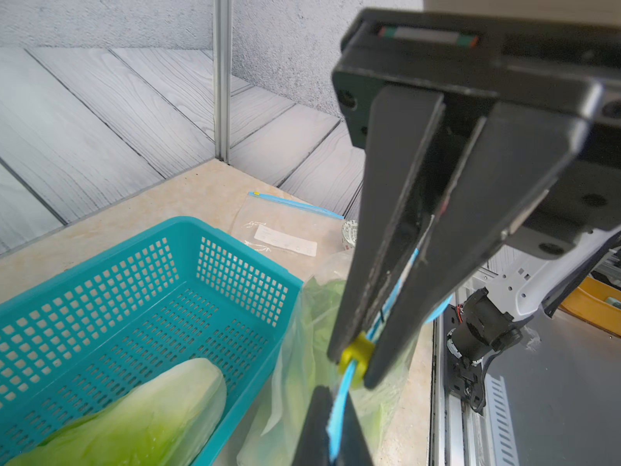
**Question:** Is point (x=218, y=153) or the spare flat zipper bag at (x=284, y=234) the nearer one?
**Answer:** spare flat zipper bag at (x=284, y=234)

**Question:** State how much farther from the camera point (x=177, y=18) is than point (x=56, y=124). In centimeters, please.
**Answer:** 11.1

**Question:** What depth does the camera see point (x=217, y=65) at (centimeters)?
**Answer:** 67.6

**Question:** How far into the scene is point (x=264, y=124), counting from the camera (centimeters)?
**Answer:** 72.5

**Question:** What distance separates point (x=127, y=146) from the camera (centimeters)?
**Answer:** 56.4

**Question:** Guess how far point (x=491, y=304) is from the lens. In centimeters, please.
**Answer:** 38.8

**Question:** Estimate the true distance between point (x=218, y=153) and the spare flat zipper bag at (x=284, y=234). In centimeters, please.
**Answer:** 35.7

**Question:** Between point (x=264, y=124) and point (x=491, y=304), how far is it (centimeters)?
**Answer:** 64.7

